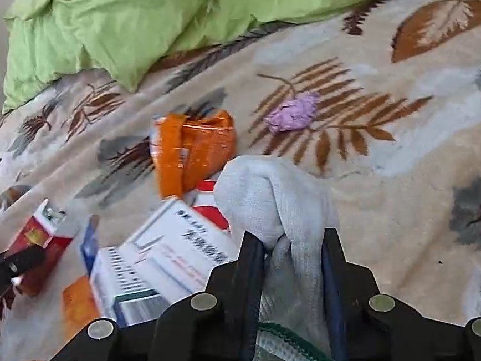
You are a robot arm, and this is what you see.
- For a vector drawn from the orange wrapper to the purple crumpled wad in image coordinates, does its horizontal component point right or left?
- Right.
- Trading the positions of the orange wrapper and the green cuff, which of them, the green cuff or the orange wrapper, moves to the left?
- The green cuff.
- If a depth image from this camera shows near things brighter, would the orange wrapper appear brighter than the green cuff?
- No.
